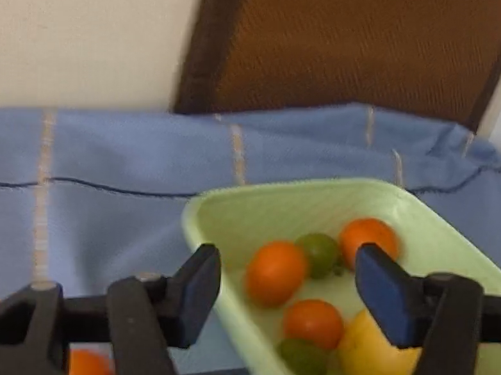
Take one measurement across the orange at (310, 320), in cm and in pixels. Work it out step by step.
Actual span: about 3.2 cm
Opposite edges: (285, 312), (343, 331)
Span in pixels = sqrt((343 - 285)^2 + (331 - 312)^2) = 61 px
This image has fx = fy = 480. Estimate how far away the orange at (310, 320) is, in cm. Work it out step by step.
Distance = focal length * actual span / span in pixels = 480 * 3.2 / 61 = 25.2 cm
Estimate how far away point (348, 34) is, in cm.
44.7
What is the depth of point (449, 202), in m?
0.465
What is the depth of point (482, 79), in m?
0.562
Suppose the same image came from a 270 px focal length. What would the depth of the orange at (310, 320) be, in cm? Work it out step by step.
Distance = focal length * actual span / span in pixels = 270 * 3.2 / 61 = 14.2 cm
